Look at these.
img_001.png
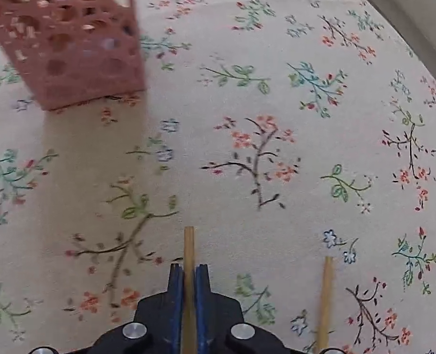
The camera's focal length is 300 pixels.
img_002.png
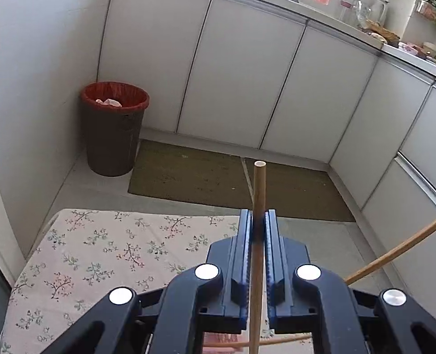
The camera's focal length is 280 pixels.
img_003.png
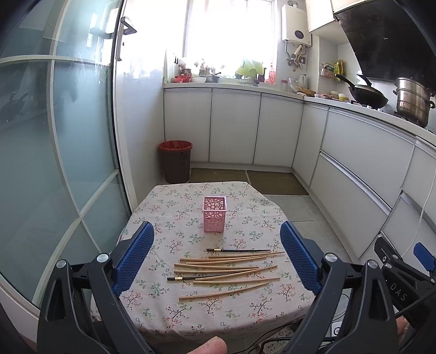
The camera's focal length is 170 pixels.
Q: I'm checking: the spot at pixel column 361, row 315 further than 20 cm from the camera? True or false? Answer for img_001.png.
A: false
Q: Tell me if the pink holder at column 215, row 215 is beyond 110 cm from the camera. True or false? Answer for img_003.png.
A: false
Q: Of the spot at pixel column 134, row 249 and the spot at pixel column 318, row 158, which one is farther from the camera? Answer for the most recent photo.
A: the spot at pixel column 318, row 158
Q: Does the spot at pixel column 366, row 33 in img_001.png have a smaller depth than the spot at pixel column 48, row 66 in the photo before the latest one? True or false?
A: true
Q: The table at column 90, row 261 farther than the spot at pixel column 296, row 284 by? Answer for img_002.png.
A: 37.2 cm
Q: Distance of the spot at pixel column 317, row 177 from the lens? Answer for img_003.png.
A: 109.6 cm
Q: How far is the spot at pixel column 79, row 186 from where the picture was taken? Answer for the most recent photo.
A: 31.0 cm
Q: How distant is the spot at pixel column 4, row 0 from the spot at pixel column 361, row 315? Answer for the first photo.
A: 22.3 cm
